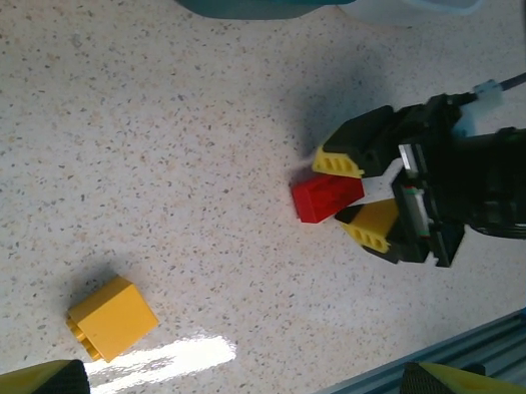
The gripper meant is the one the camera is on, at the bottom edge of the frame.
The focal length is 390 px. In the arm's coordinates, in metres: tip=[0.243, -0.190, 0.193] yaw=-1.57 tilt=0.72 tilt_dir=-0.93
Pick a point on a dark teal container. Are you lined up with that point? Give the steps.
Dark teal container: at (277, 12)
Where the gripper would land if lowered vertically: (78, 278)
Error right in the image ~ 0.133 m
Error up in the image ~ 0.184 m
Image right, in the arm's axes = (cos(yaw), sin(yaw)) = (cos(-1.57), sin(-1.57)) = (0.001, -1.000)
Image up, in the arm's axes = (-sin(yaw), cos(yaw)) = (1.000, 0.001)
Move = error right * image right + error up * image up = 0.133 * (0.001, -1.000) + 0.184 * (1.000, 0.001) = (0.184, -0.133) m
Goal = tip + move = (0.243, -0.190) + (0.184, -0.133) = (0.427, -0.323) m
Distance to move = sqrt(0.184**2 + (-0.133)**2) = 0.227 m
Lined up (within 0.02 m)? 0.227 >= 0.02, so no
